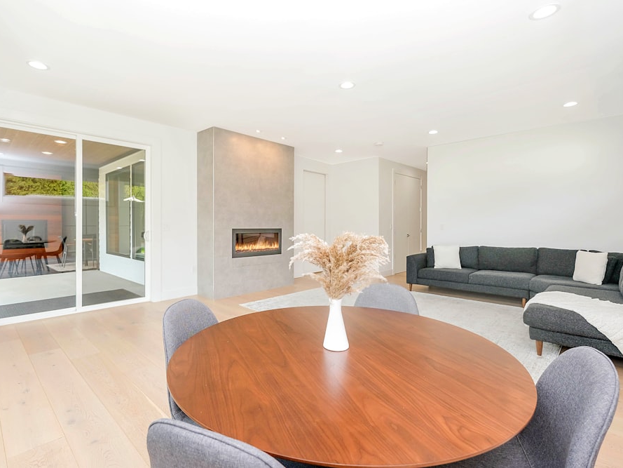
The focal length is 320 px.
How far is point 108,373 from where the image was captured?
2361 millimetres

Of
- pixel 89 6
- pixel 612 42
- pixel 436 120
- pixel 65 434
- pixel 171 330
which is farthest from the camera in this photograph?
pixel 436 120

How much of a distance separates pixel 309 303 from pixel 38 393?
3.00m

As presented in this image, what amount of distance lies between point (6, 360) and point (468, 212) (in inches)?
244

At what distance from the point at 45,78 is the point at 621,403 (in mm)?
5386

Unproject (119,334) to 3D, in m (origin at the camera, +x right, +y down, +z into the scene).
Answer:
(-1.96, 1.02, 3.18)

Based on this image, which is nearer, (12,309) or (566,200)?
(12,309)

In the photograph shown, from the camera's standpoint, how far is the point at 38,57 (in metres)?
2.66

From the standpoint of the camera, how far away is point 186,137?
484 centimetres

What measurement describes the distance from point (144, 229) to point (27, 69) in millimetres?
2199

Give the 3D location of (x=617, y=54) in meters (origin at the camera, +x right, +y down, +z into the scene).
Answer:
(2.58, -1.51, 2.83)

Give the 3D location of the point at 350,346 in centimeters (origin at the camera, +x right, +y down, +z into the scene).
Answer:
(14, 42, 121)

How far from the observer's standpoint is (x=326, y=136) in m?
5.20

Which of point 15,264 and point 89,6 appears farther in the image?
point 15,264

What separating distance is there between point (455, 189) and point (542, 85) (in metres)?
2.47

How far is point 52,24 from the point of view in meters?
2.25

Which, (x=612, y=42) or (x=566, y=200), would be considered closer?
(x=612, y=42)

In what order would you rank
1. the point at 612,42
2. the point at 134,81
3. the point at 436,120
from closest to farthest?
the point at 612,42, the point at 134,81, the point at 436,120

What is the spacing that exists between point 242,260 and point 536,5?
433 cm

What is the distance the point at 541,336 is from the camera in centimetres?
279

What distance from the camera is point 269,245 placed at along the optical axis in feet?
18.3

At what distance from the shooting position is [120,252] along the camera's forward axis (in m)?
4.36

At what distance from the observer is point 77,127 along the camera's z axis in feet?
12.4
